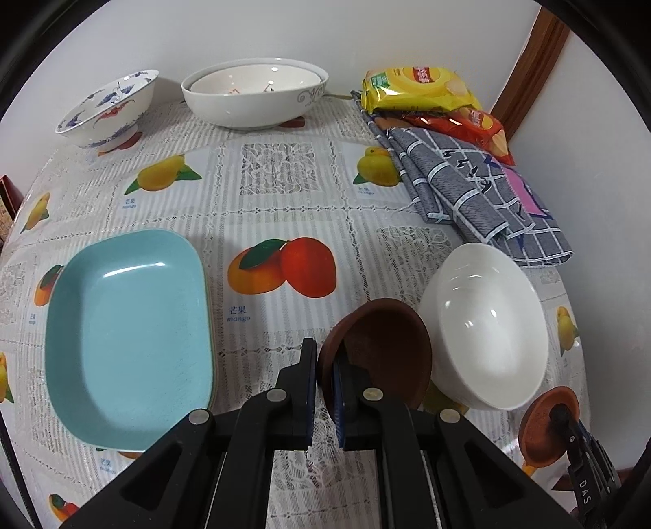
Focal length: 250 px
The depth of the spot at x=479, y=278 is 0.17 m.
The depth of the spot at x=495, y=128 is 0.28 m.
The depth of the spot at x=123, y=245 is 0.14 m.
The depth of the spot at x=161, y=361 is 0.14 m.
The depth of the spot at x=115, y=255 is 0.14 m.
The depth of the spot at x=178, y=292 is 0.15 m.
